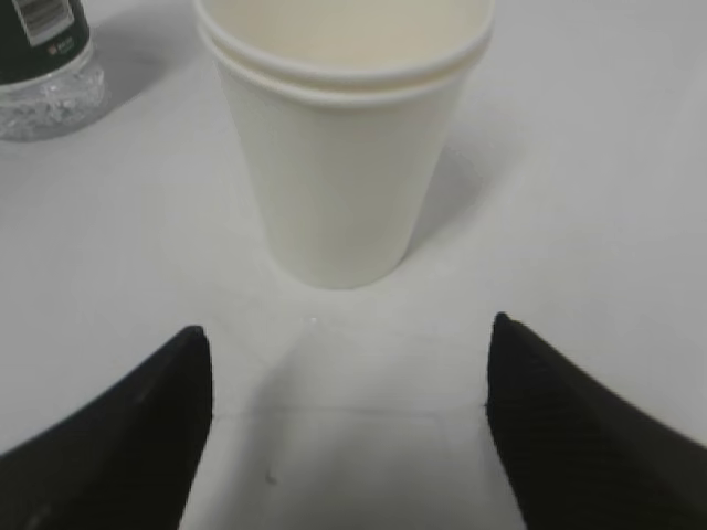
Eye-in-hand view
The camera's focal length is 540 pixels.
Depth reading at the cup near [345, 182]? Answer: 14.5 centimeters
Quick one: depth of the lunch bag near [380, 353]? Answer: Not found
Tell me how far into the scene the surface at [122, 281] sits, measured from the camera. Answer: 18.6 centimeters
